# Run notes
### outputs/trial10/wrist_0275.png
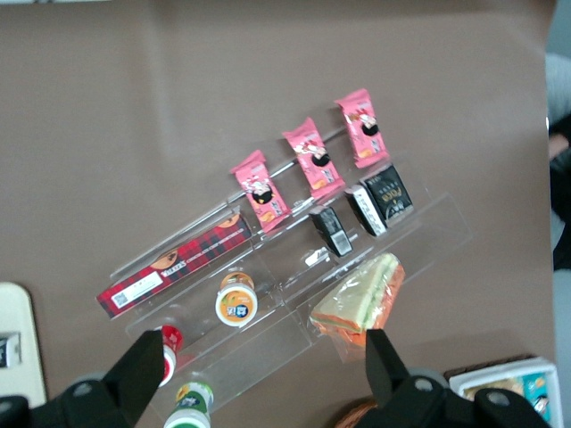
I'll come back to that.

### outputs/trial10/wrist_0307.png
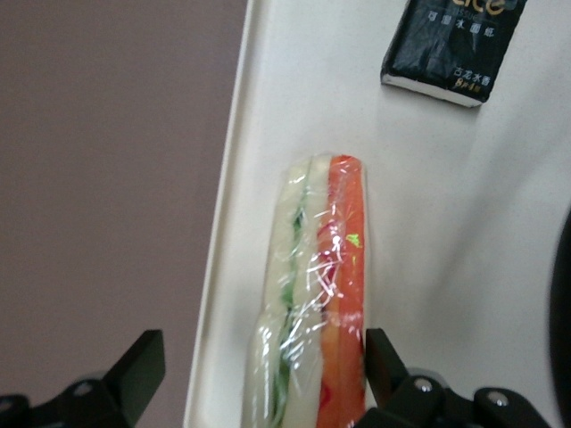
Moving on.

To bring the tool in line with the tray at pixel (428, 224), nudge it right.
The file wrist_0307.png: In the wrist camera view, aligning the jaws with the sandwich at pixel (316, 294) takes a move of 2.2 cm right and 1.8 cm up.
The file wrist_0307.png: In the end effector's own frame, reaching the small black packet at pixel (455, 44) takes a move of 8.8 cm right, 13.2 cm up and 2.3 cm forward.
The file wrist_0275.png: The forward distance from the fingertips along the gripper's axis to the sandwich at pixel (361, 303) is 24.0 cm.
